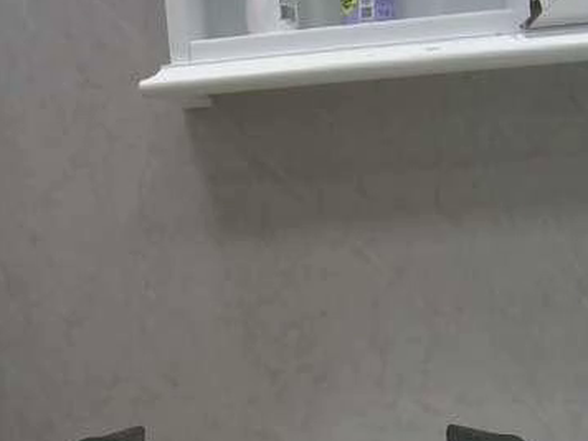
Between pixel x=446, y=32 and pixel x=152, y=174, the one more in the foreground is pixel x=446, y=32.
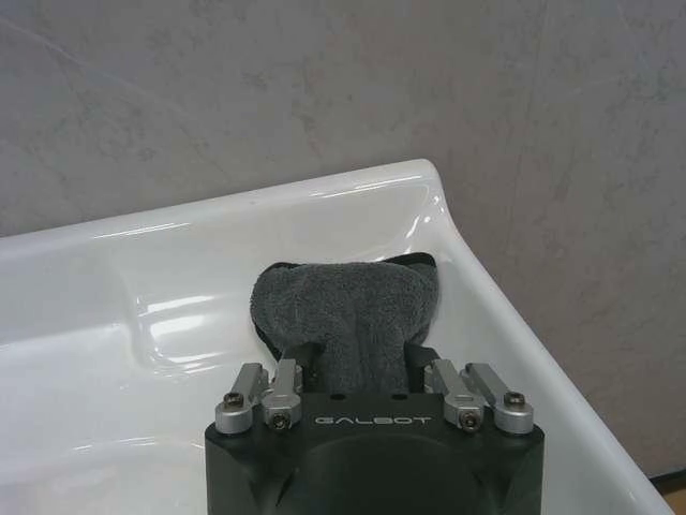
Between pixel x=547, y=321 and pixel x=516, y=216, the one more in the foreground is pixel x=516, y=216.
